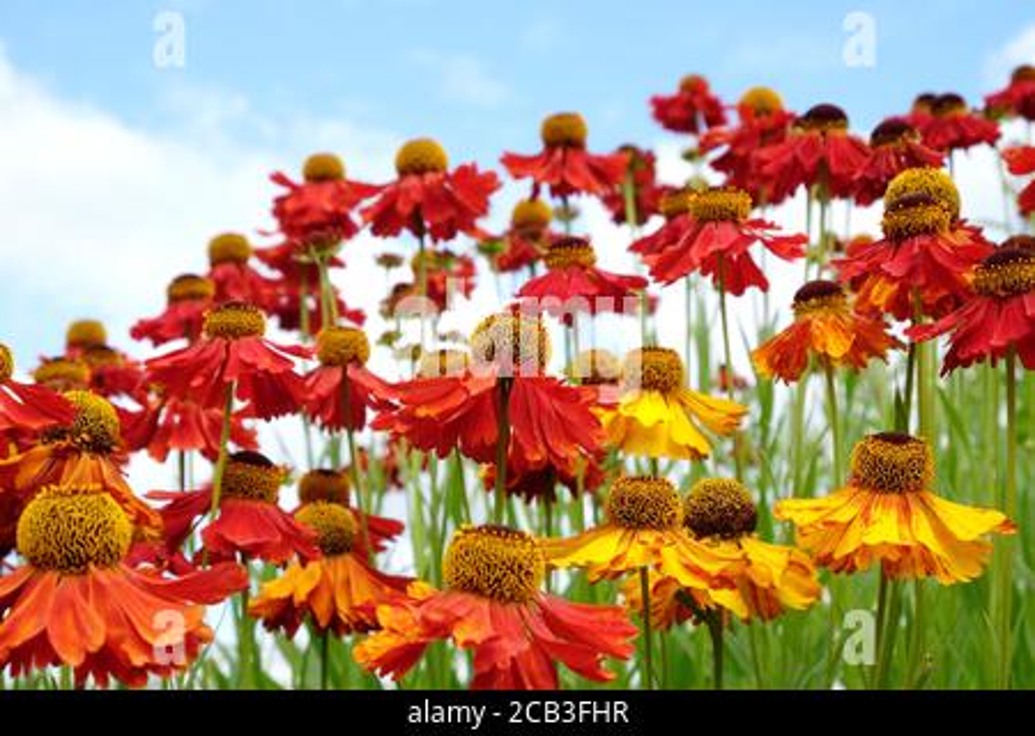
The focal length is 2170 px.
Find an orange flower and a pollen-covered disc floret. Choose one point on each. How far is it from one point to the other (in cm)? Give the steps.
Orange flower: pixel (497, 619), depth ≈ 41.0 cm
Pollen-covered disc floret: pixel (74, 530), depth ≈ 44.3 cm
Difference in the image plane ≈ 8.8 cm
Depth difference = 44.3 - 41.0 = 3.3 cm
Total distance = √(difference in the image plane² + depth difference²) = √(8.8² + 3.3²) = 9.4 cm
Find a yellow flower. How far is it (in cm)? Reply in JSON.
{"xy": [895, 518], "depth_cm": 48.9}
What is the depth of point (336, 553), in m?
0.57
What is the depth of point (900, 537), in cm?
48.2
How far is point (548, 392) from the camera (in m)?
0.45
